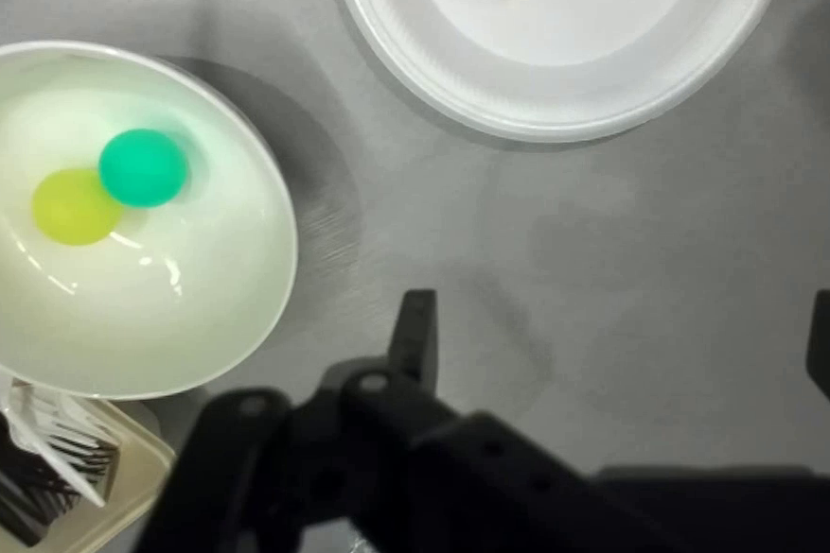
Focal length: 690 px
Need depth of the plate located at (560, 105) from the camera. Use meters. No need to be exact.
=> Looks like 0.36 meters.
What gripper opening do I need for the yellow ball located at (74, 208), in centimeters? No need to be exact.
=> That'd be about 4 centimeters.
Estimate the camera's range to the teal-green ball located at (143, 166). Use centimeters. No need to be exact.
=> 34 centimeters.
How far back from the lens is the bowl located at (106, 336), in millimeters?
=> Maybe 368 millimeters.
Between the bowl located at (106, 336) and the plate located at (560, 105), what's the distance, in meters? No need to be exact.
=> Estimated: 0.27 meters.
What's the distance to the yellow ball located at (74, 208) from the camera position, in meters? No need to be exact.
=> That's 0.34 meters.
